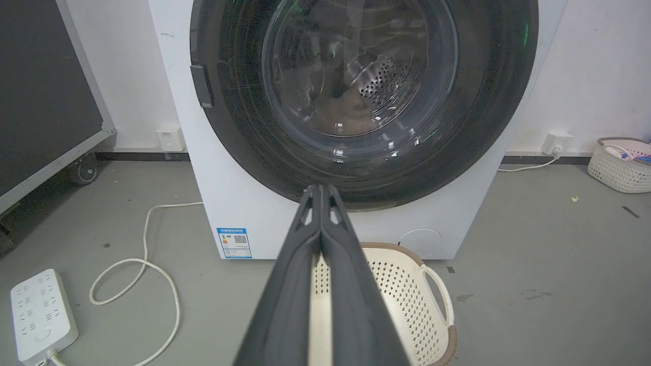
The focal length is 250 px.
Give me the direct distance from the door at <356, 76> to the surface at <208, 174>. No need to be exact.
around 13 in
Depth reading at the door at <356, 76>? No need to be exact.
around 17 in
Which one is less deep in the scene, the surface at <549, 26> or the surface at <275, 203>?
the surface at <549, 26>
The surface at <489, 43> and the surface at <594, 170>: distance? No need to be exact.
around 47 in
camera to the surface at <208, 174> distance pls
No need to be exact.
around 19 in
How far away does the surface at <489, 43> sit from the point where this was shot? No need to be exact.
around 13 in
Check which of the surface at <594, 170> and the surface at <481, 67> is farther from the camera.
the surface at <594, 170>
How much distance separates the camera from the surface at <215, 275>? No need to be exact.
around 25 in
